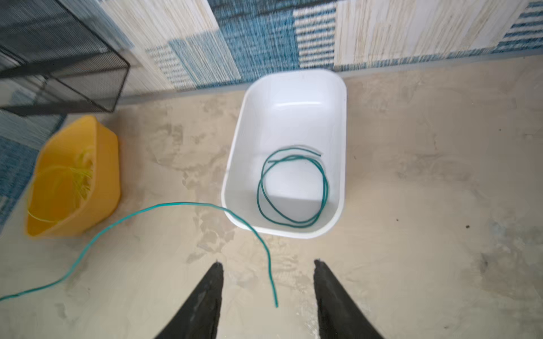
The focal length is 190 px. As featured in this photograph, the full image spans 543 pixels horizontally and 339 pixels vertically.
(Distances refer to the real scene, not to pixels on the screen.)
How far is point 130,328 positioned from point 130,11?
0.520 metres

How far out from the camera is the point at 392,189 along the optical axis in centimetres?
27.4

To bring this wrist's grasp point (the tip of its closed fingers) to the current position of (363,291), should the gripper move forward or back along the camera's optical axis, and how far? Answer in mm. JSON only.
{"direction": "forward", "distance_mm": 146}

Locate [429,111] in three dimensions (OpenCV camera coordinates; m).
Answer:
(0.255, -0.083, 0.302)

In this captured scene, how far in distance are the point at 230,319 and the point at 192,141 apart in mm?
314

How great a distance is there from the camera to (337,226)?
27.6 centimetres

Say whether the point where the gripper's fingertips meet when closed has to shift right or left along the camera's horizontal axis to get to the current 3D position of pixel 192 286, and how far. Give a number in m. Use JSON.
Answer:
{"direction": "left", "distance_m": 0.119}

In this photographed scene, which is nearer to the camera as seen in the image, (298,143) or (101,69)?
(298,143)

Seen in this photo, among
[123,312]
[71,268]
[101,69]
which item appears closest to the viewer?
[123,312]

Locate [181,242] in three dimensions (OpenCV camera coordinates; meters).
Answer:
(-0.152, 0.123, 0.333)

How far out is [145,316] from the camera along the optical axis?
0.302 meters

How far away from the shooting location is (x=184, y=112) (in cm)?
45.5

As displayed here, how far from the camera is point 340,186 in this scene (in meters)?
0.230

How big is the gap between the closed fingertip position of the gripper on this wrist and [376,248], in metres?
0.221

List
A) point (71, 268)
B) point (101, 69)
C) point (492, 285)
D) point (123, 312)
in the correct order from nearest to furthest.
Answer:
point (492, 285)
point (123, 312)
point (71, 268)
point (101, 69)

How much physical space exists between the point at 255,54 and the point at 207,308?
42.7 cm

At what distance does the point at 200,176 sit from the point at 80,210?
0.209m

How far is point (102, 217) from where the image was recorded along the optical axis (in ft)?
1.268

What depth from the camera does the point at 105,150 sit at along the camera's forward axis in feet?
1.353

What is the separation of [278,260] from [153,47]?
48.4cm

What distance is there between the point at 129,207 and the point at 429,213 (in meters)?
0.520

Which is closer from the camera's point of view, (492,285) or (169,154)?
(492,285)

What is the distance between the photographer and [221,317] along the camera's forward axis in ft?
0.895

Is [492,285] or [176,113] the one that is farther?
[176,113]

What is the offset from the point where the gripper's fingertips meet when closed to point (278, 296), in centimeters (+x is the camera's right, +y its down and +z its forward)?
(1.5, 11.7, 16.9)

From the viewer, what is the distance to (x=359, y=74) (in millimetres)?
369

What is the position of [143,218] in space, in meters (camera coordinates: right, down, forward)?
(-0.245, 0.094, 0.373)
